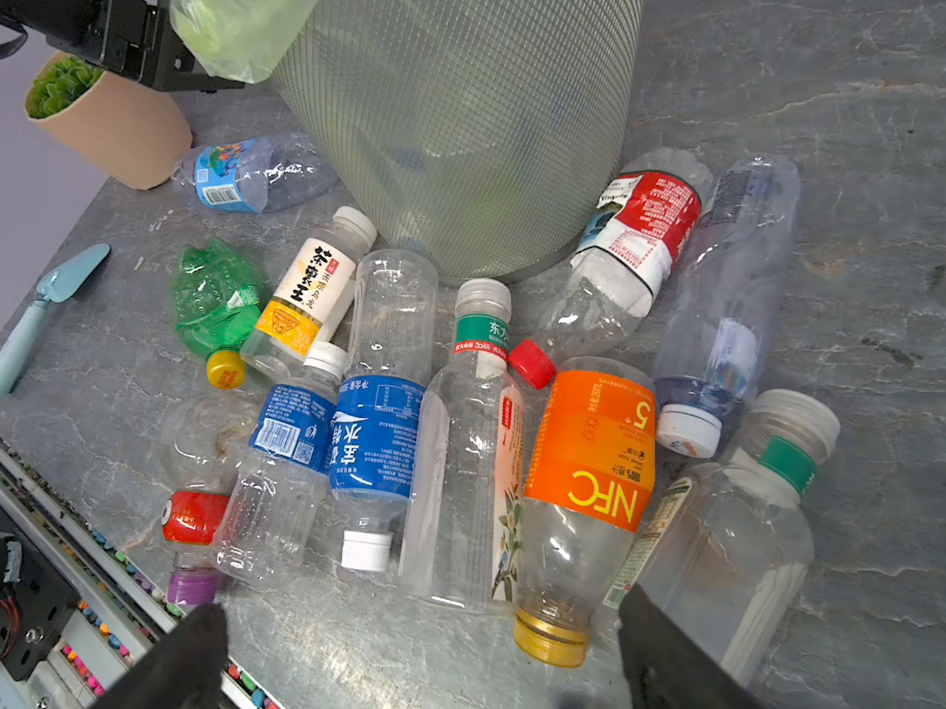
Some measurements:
[request] To place a cup beside the yellow-white-label bottle at <306, 295> on the side away from the orange-label bottle at <592, 459>, should it go left or right of the yellow-white-label bottle at <306, 295> in the image?
[reply] left
[request] If a divider were set up midway between the yellow-white-label bottle at <306, 295> and the orange-label bottle at <592, 459>, which compartment would the orange-label bottle at <592, 459> end up in, from the camera's view: right or left?
[reply] right
[request] If the robot collected items in top-down order as shown in the photo, which of the yellow-white-label bottle at <306, 295> or the orange-label bottle at <592, 459> would be collected later?
[reply] the orange-label bottle
